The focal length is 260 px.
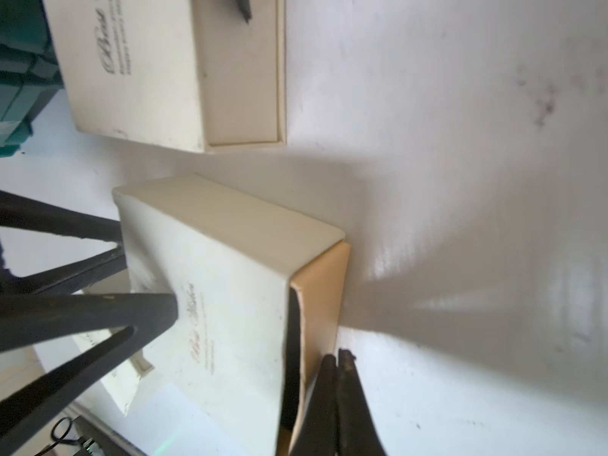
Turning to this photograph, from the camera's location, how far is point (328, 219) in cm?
9.5

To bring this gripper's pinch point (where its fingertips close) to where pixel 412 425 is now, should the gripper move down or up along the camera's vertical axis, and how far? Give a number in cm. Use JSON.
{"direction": "down", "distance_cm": 2.5}

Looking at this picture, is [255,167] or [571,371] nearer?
[571,371]

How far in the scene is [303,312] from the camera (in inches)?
2.94

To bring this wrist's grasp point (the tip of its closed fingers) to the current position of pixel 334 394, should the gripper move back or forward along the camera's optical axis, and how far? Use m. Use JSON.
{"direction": "back", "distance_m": 0.021}

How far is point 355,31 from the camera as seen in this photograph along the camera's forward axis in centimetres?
7.2

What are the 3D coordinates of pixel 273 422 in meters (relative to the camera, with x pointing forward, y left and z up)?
(0.093, 0.011, -0.065)

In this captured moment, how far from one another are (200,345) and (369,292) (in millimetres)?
74

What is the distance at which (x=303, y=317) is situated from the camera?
0.07m

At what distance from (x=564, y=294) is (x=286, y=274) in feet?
0.25

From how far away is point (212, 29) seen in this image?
0.229ft

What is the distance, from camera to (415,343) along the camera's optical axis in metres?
0.09

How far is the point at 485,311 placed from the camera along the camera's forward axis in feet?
0.24

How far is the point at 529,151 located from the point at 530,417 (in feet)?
0.26

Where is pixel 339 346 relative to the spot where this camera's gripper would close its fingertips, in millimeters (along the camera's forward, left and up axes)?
(15, -5, 2)

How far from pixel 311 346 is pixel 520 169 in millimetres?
77

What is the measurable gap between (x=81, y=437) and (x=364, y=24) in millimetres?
642

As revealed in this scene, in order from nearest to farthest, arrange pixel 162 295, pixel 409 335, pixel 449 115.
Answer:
pixel 449 115 < pixel 409 335 < pixel 162 295

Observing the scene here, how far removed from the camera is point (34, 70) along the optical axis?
0.14 m

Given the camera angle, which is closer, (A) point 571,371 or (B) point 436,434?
(A) point 571,371

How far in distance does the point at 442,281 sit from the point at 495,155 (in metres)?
0.04

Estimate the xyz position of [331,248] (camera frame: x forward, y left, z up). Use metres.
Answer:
(0.088, -0.010, -0.007)

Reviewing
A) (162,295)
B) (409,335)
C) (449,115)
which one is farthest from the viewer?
(162,295)

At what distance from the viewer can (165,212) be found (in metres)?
0.10

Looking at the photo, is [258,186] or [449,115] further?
[258,186]

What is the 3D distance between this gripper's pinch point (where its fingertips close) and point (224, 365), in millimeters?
43

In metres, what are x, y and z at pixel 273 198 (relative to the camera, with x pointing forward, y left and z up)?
(0.106, 0.012, 0.011)
